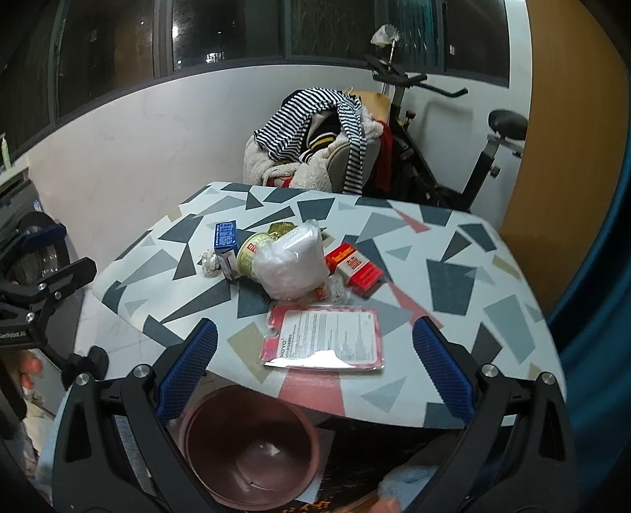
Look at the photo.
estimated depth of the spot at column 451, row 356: 7.5 cm.
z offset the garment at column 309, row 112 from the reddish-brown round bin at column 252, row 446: 44.2 cm.
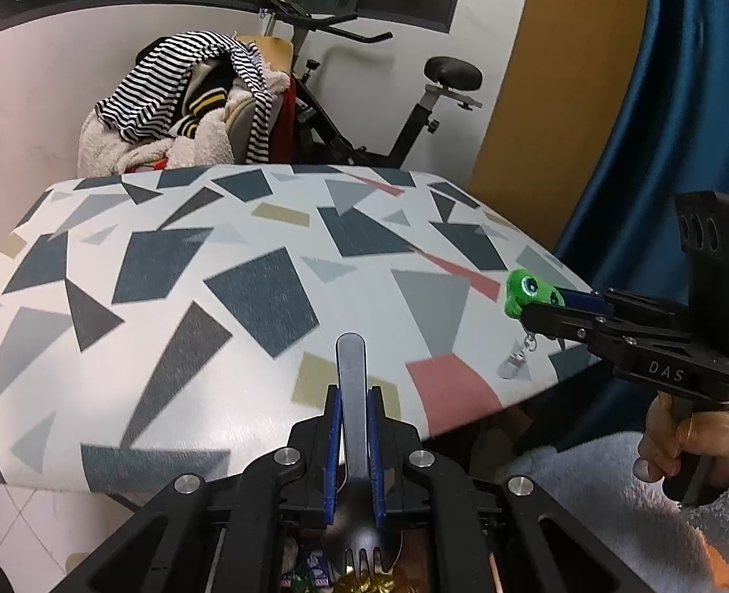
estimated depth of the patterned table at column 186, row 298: 28.3 cm.
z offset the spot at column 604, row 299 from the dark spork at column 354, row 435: 7.4 cm.
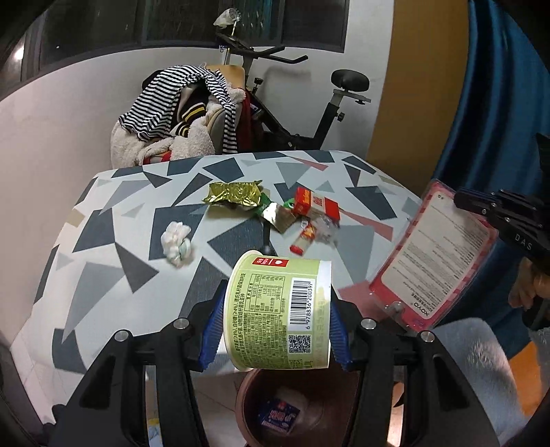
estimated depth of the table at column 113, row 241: 31.2 cm.
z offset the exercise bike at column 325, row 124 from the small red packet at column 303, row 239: 66.2 cm.
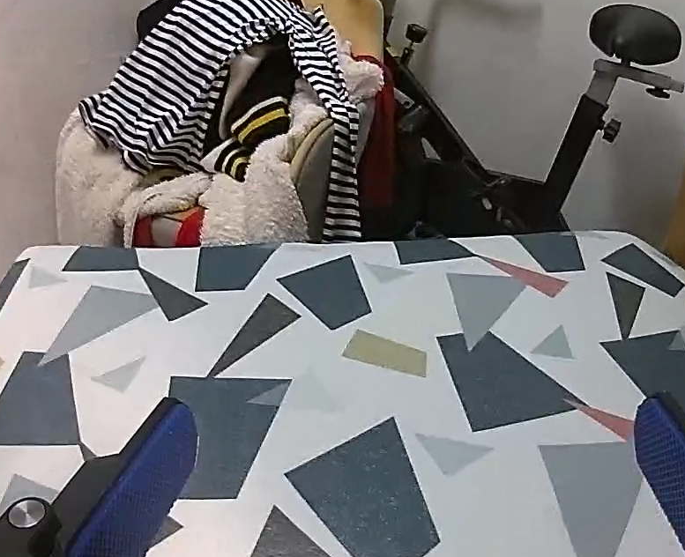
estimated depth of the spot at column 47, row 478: 38.7 cm.
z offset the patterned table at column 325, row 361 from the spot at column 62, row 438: 11.0 cm.
